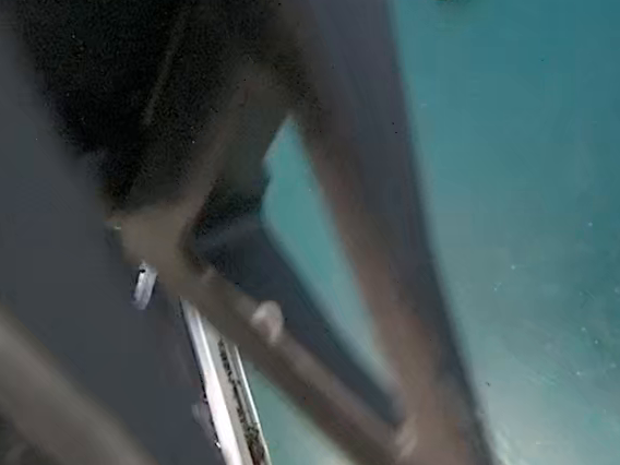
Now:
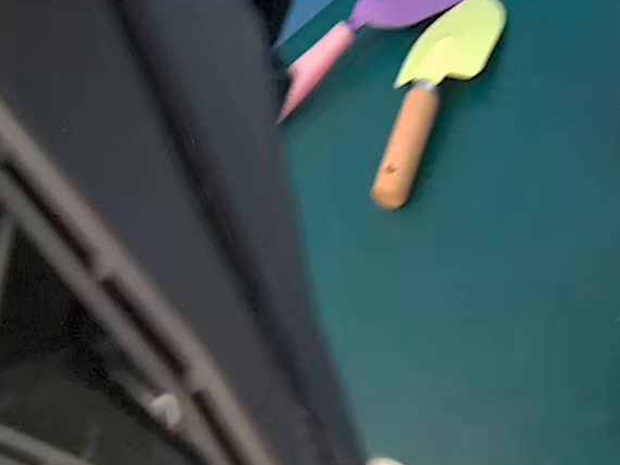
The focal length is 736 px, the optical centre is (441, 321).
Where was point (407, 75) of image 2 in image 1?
out of view
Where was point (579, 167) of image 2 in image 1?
out of view
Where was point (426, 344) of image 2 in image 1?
[472, 161]
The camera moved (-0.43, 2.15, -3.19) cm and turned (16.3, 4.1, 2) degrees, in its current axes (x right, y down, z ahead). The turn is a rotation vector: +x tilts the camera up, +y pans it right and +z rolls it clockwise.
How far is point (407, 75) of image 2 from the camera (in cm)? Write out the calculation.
Match in image 1: out of view, so can't triangulate
Estimated depth ~ 54.3 cm
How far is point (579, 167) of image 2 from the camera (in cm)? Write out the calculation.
Match in image 1: out of view, so can't triangulate
Estimated depth ~ 44.9 cm
